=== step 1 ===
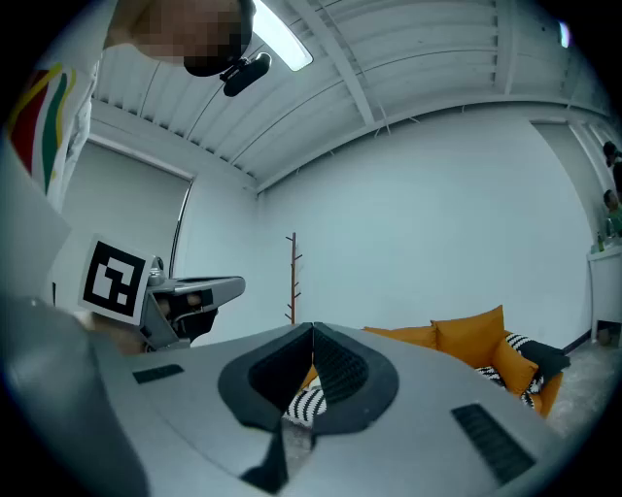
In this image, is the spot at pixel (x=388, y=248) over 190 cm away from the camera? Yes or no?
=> No.
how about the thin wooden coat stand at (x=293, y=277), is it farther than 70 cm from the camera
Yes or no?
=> Yes.
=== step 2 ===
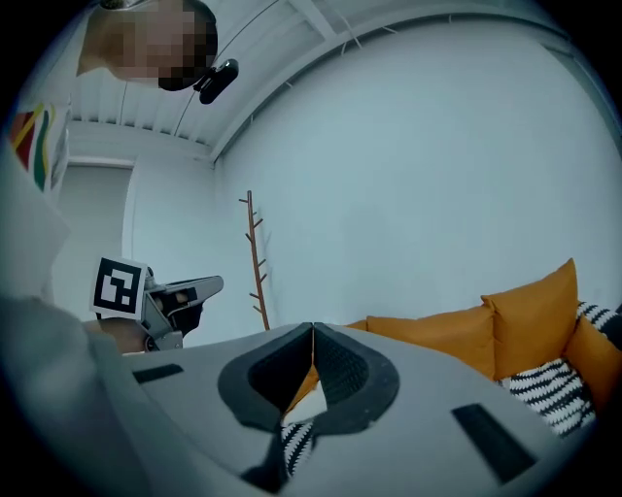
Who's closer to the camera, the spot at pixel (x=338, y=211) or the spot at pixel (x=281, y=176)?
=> The spot at pixel (x=338, y=211).
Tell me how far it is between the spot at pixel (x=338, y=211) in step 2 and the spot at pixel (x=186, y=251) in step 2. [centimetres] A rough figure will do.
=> Best guess: 150 cm.
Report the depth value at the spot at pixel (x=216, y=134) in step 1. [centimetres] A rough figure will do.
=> It's about 133 cm away.
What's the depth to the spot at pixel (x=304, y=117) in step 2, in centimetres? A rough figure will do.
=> Close to 88 cm.
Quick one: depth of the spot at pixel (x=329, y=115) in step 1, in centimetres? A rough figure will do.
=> Its depth is about 129 cm.
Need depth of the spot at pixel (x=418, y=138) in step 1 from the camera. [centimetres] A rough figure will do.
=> Depth: 111 cm.
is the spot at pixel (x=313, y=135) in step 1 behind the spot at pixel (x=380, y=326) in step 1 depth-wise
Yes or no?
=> Yes.
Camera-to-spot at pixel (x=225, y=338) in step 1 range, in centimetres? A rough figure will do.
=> The camera is 145 cm from the spot at pixel (x=225, y=338) in step 1.
